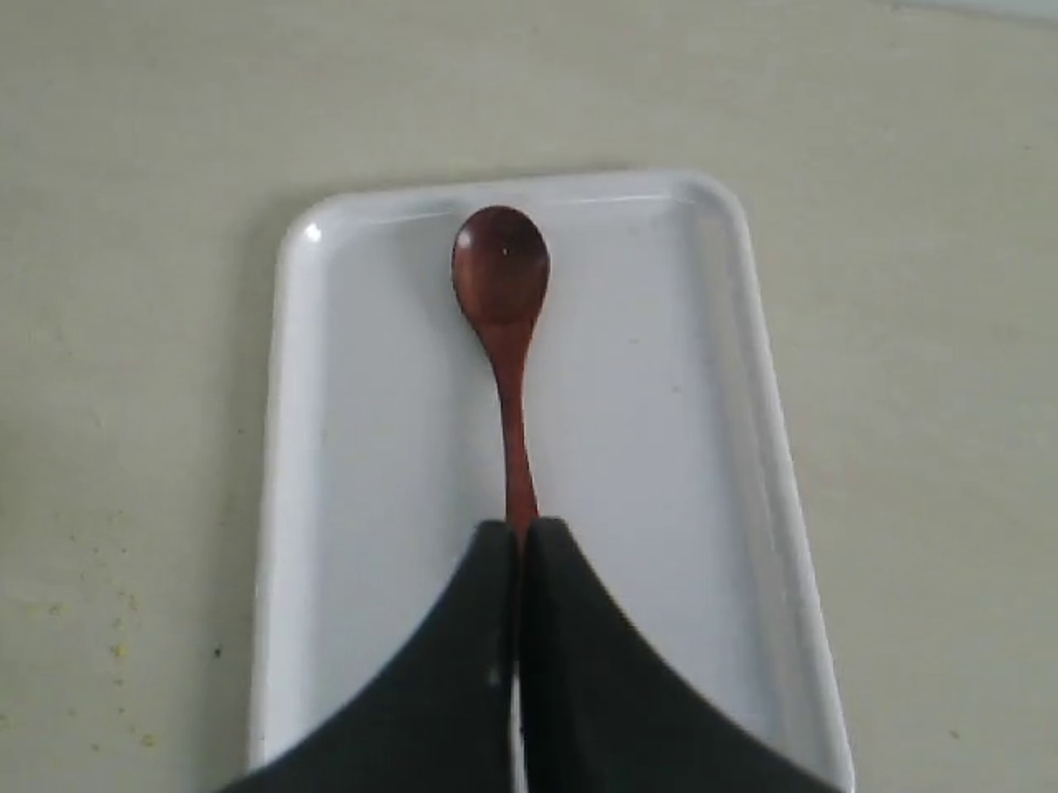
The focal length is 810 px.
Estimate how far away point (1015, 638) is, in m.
0.28
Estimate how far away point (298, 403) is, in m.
0.33
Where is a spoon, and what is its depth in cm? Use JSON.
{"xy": [501, 265], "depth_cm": 33.6}
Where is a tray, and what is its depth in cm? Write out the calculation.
Pixel: (655, 430)
Edges: (267, 459), (793, 481)
Size in pixels = sqrt((793 - 267)**2 + (481 - 459)**2) = 526 px
Actual size ~ 20.1 cm
Distance from the camera = focal length * actual size / size in pixels = 810 * 20.1 / 526 = 31.0 cm
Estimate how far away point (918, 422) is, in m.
0.32
